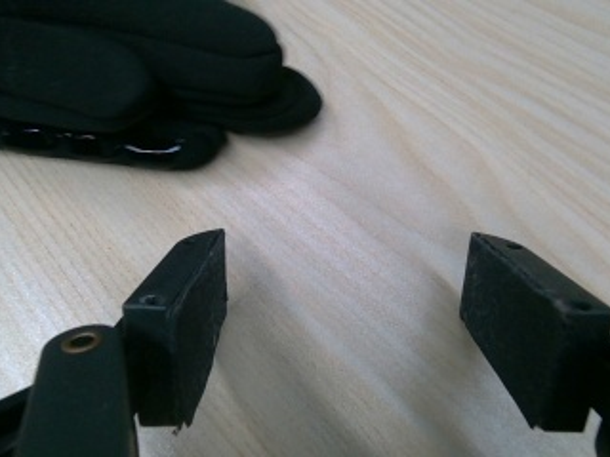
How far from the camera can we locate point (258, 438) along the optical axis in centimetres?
9.5

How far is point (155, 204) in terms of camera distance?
121 millimetres

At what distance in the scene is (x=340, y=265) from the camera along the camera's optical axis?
114mm

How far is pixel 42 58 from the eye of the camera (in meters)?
0.120

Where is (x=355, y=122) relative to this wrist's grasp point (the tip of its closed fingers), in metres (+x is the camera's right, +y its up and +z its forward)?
(0.008, 0.041, 0.024)

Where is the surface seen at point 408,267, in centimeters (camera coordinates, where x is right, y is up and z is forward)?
(2.9, -1.1, 11.4)

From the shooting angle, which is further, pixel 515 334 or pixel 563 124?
pixel 563 124

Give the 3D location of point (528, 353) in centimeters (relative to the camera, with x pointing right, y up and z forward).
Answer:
(3.8, -2.1, 7.1)

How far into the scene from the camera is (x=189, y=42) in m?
0.130

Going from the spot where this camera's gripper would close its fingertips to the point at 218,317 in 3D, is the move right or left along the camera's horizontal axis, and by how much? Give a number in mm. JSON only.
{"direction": "left", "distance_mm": 27}

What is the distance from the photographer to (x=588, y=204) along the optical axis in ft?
0.410

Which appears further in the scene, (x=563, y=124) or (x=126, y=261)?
(x=563, y=124)

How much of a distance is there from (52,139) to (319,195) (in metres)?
0.082

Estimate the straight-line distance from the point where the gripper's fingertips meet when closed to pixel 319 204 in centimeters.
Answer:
1.7

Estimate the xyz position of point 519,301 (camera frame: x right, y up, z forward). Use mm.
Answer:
(38, -13, 74)

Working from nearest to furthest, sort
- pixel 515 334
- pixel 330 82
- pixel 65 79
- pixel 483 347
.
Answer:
pixel 515 334, pixel 483 347, pixel 65 79, pixel 330 82

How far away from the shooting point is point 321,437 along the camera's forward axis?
3.75 inches

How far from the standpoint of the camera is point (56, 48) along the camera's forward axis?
0.121m

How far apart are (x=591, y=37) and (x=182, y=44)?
152 millimetres

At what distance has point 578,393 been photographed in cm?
6.4

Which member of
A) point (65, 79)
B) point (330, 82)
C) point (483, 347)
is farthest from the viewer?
point (330, 82)

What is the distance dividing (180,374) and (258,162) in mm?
77

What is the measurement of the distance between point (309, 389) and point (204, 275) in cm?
4.3

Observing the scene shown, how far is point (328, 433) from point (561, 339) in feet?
0.183

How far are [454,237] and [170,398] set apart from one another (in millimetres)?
87

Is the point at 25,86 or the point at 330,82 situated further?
the point at 330,82

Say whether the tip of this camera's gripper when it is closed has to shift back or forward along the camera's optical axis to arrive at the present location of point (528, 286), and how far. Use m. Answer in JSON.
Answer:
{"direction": "back", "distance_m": 0.041}
